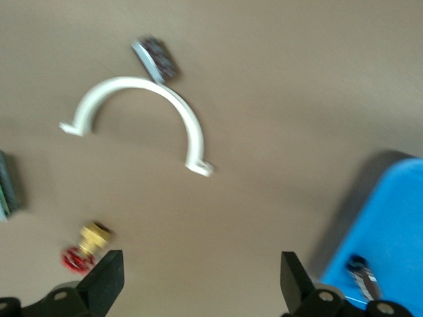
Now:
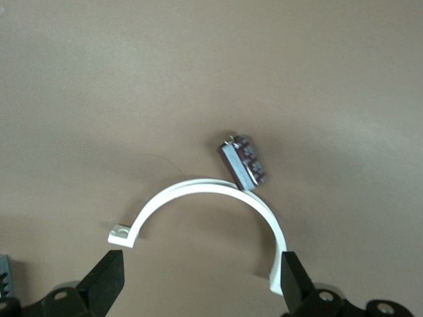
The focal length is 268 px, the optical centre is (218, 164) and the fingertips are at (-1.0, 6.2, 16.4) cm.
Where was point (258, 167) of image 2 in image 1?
[166, 63]
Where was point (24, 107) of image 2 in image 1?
out of view
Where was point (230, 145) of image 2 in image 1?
[139, 44]
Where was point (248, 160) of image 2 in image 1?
[156, 57]
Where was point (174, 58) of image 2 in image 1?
out of view
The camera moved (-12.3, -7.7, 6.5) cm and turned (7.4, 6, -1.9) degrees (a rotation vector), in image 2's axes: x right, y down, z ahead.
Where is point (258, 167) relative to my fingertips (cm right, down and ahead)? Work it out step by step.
Match in image 1: (166, 63)
Lens distortion: small
Without the rotation = (166, 63) rotated by (-7.4, -6, 1.9) degrees = (142, 97)
Disparity in x = 142 - 258 = -116 px
Pixels from centre = 142 - 218 = -76 px
Depth = (focal length * move right - pixels from centre * move ahead) / disparity = (268 * (-12.3) - (-76) * 6.5) / (-116) = (-3296.4 - (-494)) / (-116) = -2802.4 / (-116) = 24.2 cm
Right of the camera = (x - centre x) * depth / focal length = (258 - 218) * 24.2 / 268 = 3.6 cm
Down from the camera = (y - centre y) * depth / focal length = (167 - 164) * 24.2 / 268 = 0.3 cm
From the fingertips = (right, down, depth) - fingertips = (3.6, 0.3, 24.2) - (-1.0, 6.2, 16.4) = (4.6, -5.9, 7.8) cm
Between the fingers? no
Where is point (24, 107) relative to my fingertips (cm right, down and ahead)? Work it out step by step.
Match in image 1: out of view, so can't triangulate
Estimated depth ~ 25.7 cm
Right of the camera ~ -18.9 cm
Down from the camera ~ -5.5 cm
From the fingertips = (right, down, depth) - fingertips = (-18.9, -5.5, 25.7) - (-1.0, 6.2, 16.4) = (-17.9, -11.7, 9.3) cm
Between the fingers? no
